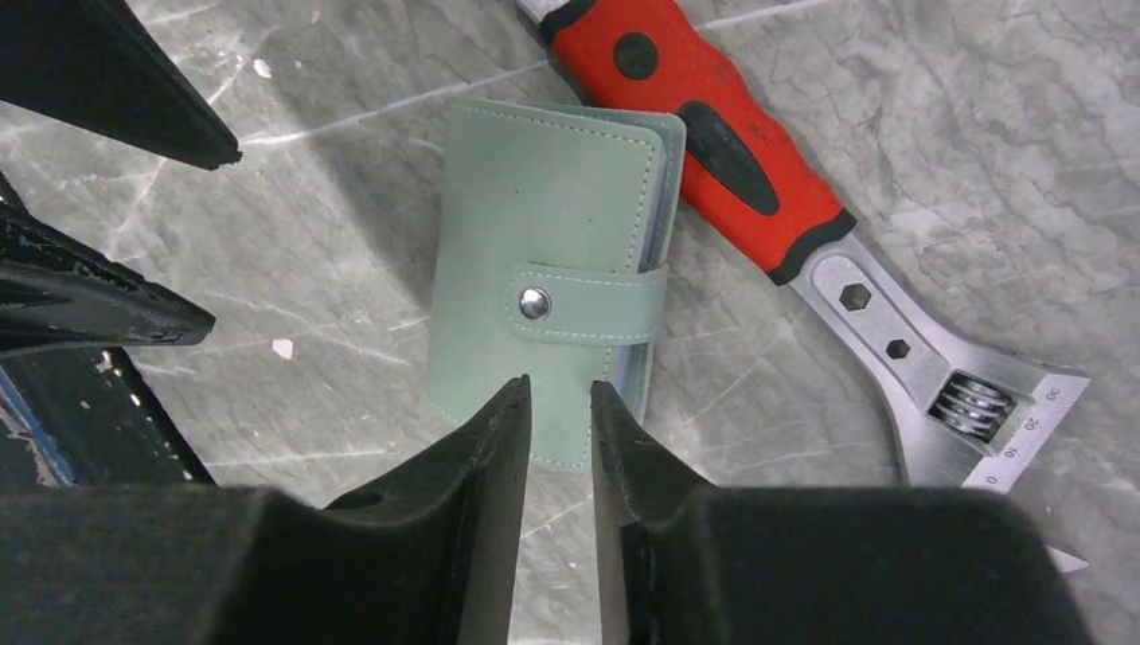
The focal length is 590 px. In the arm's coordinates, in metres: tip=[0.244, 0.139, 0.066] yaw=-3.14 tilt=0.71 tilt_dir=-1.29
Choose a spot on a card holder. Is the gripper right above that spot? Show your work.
Card holder: pixel (559, 174)
Spot straight below the gripper: (580, 366)
Offset right in the image ≈ -0.006 m
Offset up in the image ≈ 0.056 m
Image right, in the arm's axes = (cos(yaw), sin(yaw)) = (cos(-3.14), sin(-3.14)) = (-1.000, -0.002)
Image up, in the arm's axes = (-sin(yaw), cos(yaw)) = (0.002, -1.000)
Move = offset right * image right + offset up * image up = -0.006 * (-1.000, -0.002) + 0.056 * (0.002, -1.000) = (0.006, -0.056) m
New position = tip + move = (0.244, 0.139) + (0.006, -0.056) = (0.250, 0.083) m
Distance to move = sqrt(0.006^2 + (-0.056)^2) = 0.056 m
Lined up (within 0.02 m)? 0.056 >= 0.02, so no
